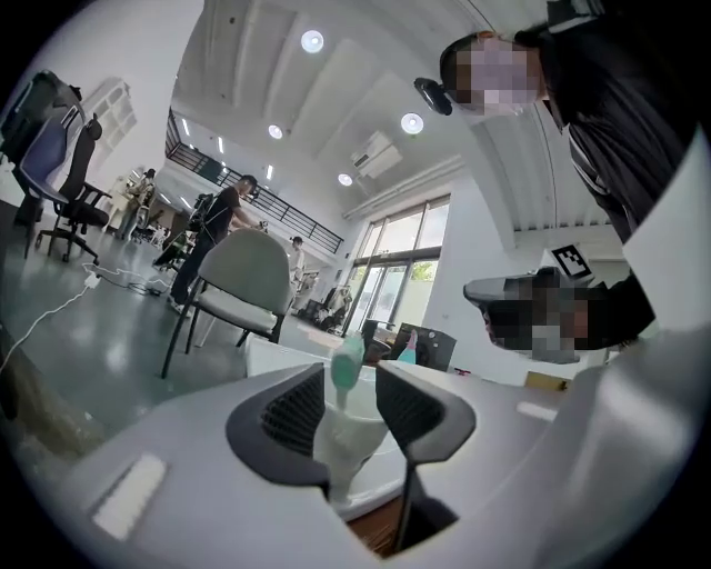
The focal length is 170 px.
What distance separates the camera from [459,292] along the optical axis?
253.7cm

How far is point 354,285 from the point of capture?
226.38 inches

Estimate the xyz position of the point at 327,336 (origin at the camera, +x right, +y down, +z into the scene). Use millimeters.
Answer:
(-691, 1351, 4142)

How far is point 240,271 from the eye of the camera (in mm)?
599

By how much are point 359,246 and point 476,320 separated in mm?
5018

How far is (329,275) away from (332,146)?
15.821 ft

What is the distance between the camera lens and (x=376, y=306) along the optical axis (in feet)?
14.923

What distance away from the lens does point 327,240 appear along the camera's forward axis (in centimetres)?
674.8

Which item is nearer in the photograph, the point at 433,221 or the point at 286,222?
the point at 433,221

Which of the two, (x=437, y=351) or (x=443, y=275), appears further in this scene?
(x=443, y=275)

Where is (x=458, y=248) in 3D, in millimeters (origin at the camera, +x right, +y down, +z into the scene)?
(1978, -667, 2865)

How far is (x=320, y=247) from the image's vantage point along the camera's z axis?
21.549 ft

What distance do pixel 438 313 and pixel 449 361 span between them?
97.0 cm

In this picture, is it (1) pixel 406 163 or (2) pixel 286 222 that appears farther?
(2) pixel 286 222

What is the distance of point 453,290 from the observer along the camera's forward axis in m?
2.627

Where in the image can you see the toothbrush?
(346, 372)

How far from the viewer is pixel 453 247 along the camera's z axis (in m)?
2.949

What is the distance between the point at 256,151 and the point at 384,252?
5.756 m
